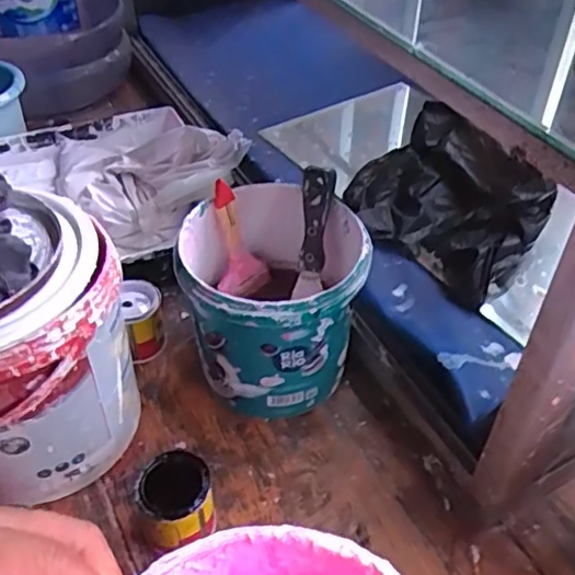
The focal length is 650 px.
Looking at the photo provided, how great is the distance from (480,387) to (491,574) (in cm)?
14.6

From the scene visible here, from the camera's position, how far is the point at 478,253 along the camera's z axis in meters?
0.656

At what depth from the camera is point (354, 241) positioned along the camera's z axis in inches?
23.59

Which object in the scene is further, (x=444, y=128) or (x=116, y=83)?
(x=116, y=83)

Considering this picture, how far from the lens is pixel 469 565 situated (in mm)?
523

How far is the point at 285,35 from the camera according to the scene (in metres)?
1.067

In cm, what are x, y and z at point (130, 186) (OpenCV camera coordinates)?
(-18.4, -11.8, 76.1)

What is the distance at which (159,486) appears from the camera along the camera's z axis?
19.70 inches

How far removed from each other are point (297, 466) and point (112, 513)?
0.528 ft

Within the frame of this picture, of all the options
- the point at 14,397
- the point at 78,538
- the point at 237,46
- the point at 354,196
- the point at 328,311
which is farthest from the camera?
the point at 237,46

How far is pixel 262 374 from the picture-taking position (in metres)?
0.566

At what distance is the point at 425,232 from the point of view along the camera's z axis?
72.6 centimetres

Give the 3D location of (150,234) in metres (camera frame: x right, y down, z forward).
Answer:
(-0.160, -0.062, 0.760)

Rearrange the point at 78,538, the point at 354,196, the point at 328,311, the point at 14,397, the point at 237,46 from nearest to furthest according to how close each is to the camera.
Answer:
the point at 78,538 → the point at 14,397 → the point at 328,311 → the point at 354,196 → the point at 237,46

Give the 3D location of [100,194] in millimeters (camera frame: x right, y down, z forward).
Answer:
(-215, -107, 745)

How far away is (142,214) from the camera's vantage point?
74.2 cm

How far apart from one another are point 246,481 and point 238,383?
84mm

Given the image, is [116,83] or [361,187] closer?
[361,187]

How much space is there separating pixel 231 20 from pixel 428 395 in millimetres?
845

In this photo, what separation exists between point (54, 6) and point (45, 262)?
55.4 cm

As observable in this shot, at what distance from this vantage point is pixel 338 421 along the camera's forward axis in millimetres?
614

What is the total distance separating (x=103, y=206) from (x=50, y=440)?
0.309 meters
